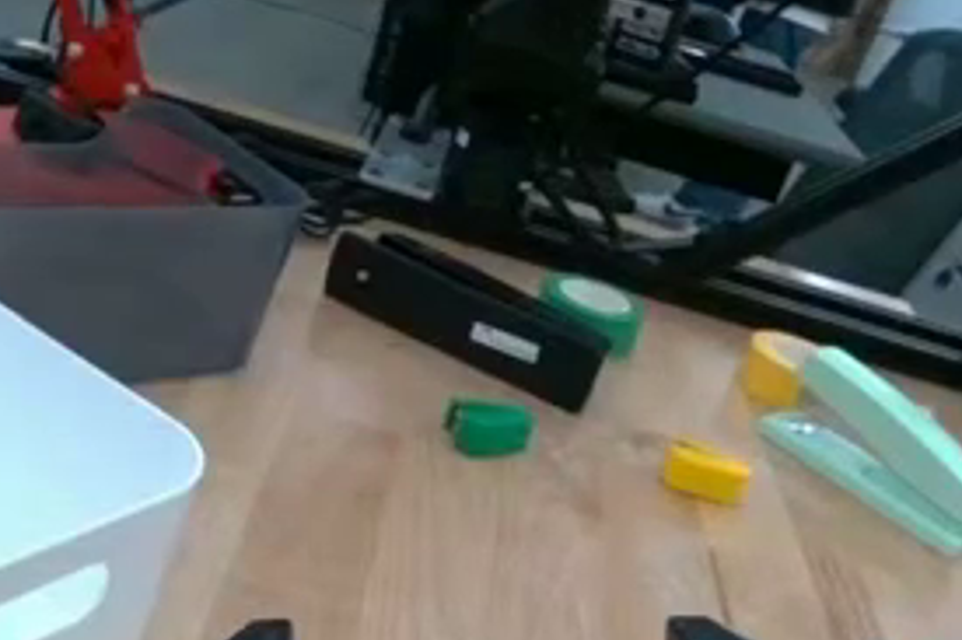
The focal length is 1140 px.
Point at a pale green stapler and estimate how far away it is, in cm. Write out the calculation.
Pixel: (921, 480)
Endpoints: (860, 496), (917, 408)
Span in the image = sqrt((917 - 860)^2 + (496 - 408)^2) = 105 px
True span ≈ 5.1 cm
Distance from the camera = focal length * true span / span in the image = 1140 * 5.1 / 105 = 55.4 cm
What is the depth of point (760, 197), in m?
1.039
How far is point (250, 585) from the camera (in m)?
0.389
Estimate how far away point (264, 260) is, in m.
0.488
